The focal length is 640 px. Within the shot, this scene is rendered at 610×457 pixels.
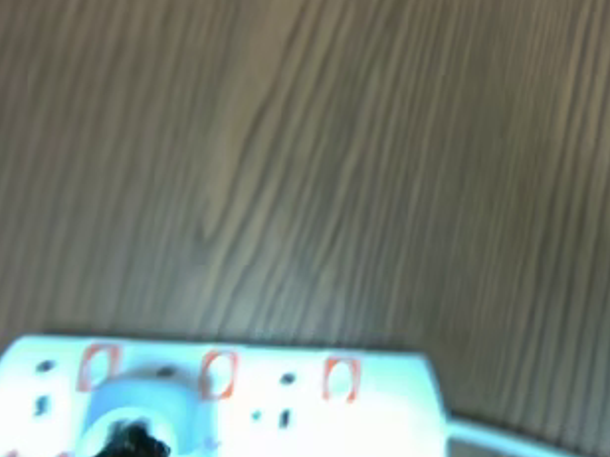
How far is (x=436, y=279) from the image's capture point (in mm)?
315

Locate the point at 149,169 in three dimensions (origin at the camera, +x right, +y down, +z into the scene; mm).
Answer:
(-78, -30, 345)

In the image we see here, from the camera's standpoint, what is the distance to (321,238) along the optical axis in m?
0.33

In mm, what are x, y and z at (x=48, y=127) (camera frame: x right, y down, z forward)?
(-132, -53, 360)

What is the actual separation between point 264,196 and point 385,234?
6.4 cm

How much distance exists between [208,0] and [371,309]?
0.19 m

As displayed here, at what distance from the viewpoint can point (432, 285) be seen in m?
0.32

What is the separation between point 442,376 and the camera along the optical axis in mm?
309

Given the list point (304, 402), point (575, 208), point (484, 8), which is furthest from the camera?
point (484, 8)

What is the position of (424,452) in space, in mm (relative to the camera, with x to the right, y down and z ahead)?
(53, 99, 279)

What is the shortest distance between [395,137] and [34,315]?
0.20 m

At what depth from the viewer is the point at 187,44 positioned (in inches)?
14.09

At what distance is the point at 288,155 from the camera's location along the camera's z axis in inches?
13.16

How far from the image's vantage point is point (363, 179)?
0.33m

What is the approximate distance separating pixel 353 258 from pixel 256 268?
0.05m

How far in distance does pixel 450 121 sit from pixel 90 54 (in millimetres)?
195

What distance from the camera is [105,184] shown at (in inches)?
13.72

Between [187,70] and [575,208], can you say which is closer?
[575,208]

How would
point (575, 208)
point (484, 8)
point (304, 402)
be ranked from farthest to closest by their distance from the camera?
point (484, 8)
point (575, 208)
point (304, 402)

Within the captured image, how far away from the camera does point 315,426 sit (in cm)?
28.7

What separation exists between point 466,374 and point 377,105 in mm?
144

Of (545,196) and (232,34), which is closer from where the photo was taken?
(545,196)
